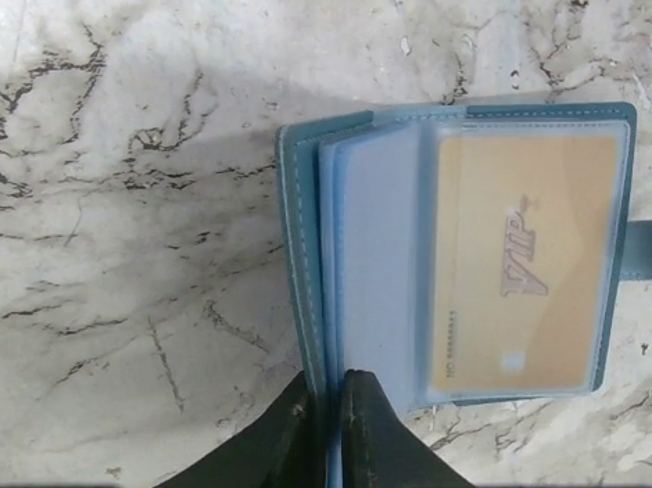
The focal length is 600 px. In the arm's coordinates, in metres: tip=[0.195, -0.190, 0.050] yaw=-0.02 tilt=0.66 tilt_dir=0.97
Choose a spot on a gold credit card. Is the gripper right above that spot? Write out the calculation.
Gold credit card: at (525, 186)
Spot straight below the gripper: (281, 326)
Error right in the picture ≈ 0.074 m
Error up in the picture ≈ 0.041 m
Picture right, in the arm's axes = (cos(yaw), sin(yaw)) = (cos(-0.02), sin(-0.02)) = (1.000, -0.020)
Picture up, in the arm's axes = (-sin(yaw), cos(yaw)) = (0.020, 1.000)
Move = error right × picture right + error up × picture up = 0.074 × (1.000, -0.020) + 0.041 × (0.020, 1.000) = (0.075, 0.040) m
Goal = tip + move = (0.195, -0.190) + (0.075, 0.040) = (0.270, -0.150) m
Length of the move = √(0.075² + 0.040²) = 0.085 m
Lined up (within 0.02 m)? 0.085 ≥ 0.02, so no
